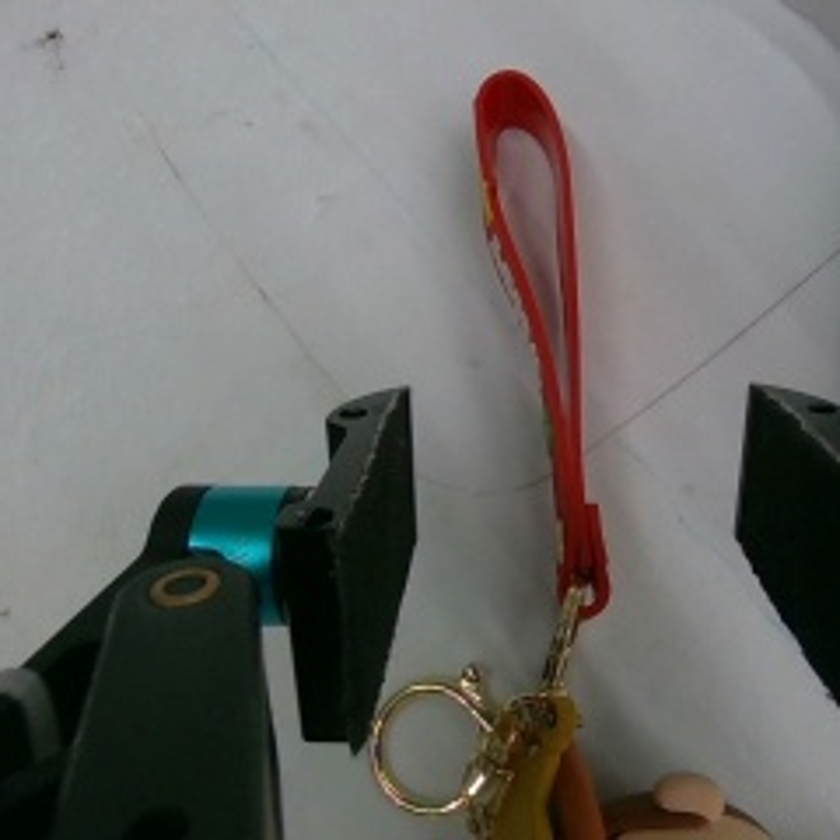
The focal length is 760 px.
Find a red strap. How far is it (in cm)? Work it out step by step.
Location: (512, 110)
Endpoints: (514, 70), (566, 589)
Size in pixels = sqrt((566 - 514)**2 + (589 - 70)**2) = 522 px
True size ~ 10.5 cm
Distance = focal length * true size / size in pixels = 760 * 10.5 / 522 = 15.3 cm
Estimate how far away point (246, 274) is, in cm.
16.6
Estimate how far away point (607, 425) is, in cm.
15.0
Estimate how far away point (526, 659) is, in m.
0.14
